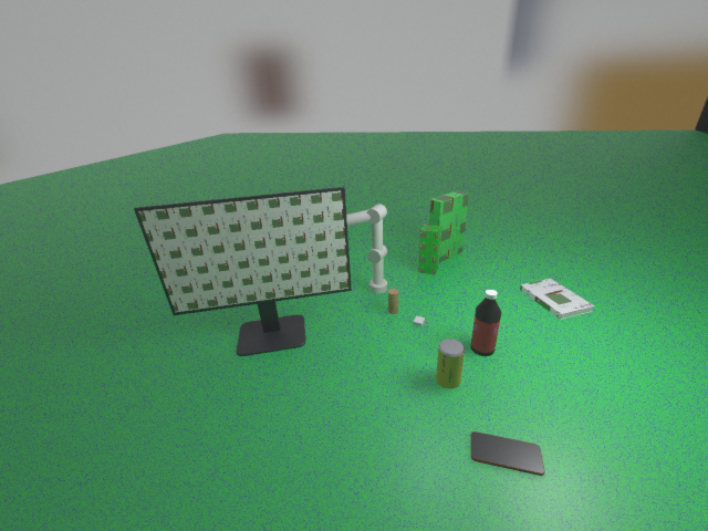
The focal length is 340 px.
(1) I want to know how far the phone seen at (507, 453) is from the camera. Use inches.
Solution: 29.5
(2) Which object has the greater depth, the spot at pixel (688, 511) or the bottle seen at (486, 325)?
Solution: bottle seen at (486, 325)
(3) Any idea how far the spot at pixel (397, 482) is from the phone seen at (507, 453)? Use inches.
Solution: 9.8
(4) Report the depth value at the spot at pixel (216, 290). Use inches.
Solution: 41.0
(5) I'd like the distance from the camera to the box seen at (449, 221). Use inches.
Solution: 58.1
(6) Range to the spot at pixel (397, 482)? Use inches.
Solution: 28.1
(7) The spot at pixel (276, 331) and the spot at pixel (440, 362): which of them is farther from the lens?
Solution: spot at pixel (276, 331)
